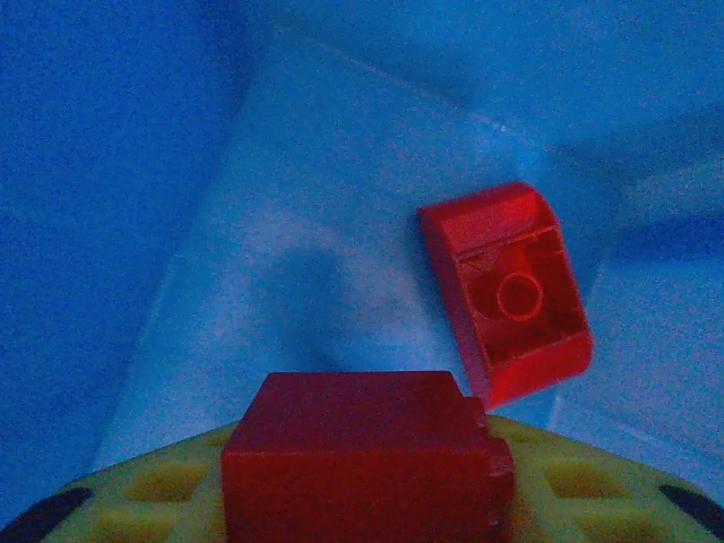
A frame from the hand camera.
1. open gripper how much for the small red plastic brick at (499,257)? A rough figure will do.
36mm
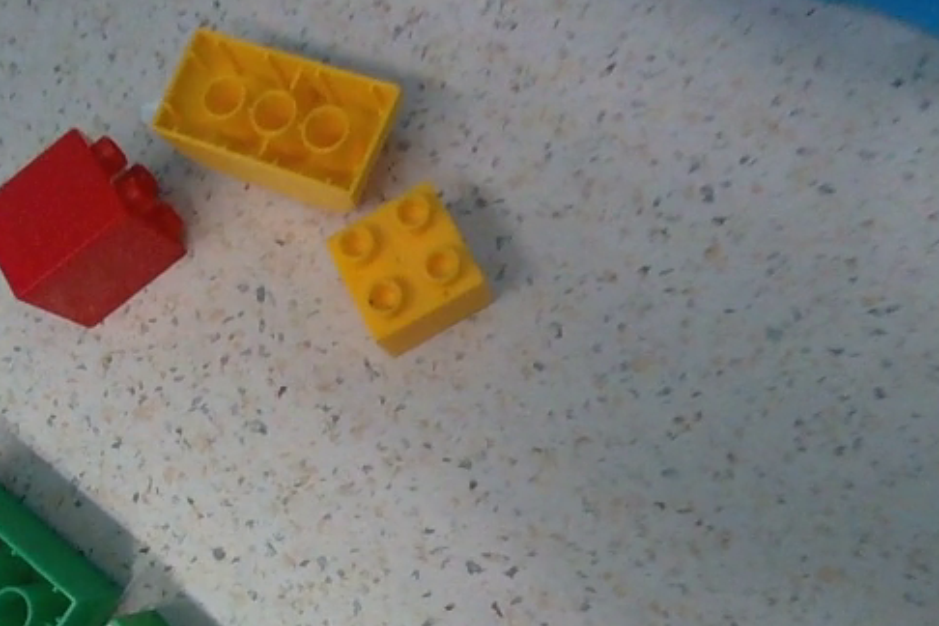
2. open gripper how much for the yellow square brick at (408,271)? A rough figure will do.
31mm
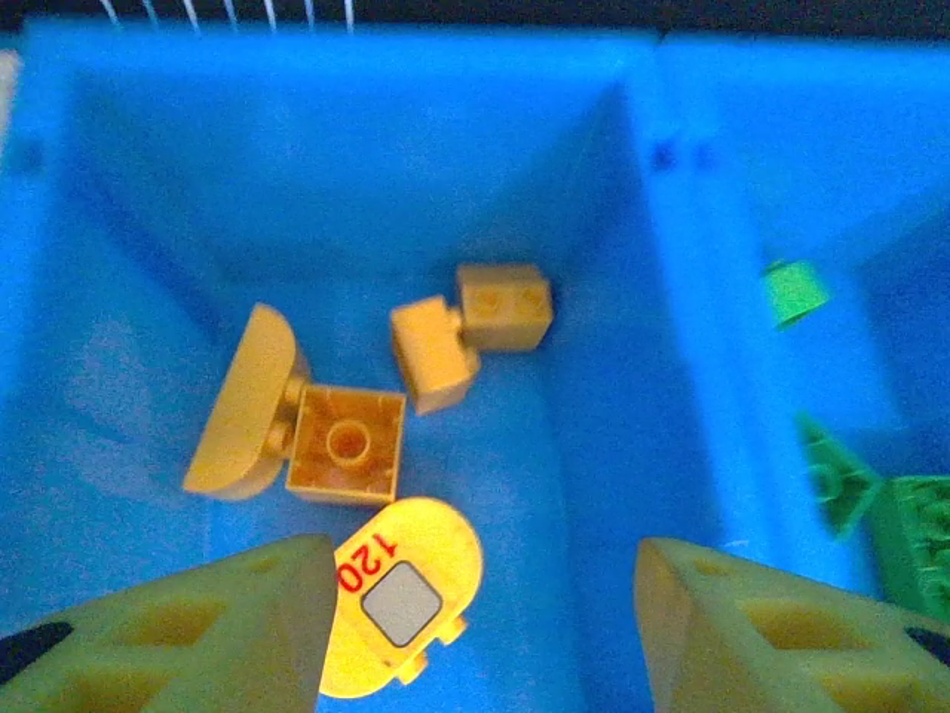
3. open gripper how much for the yellow brick at (506,297)? A rough figure will do.
33mm
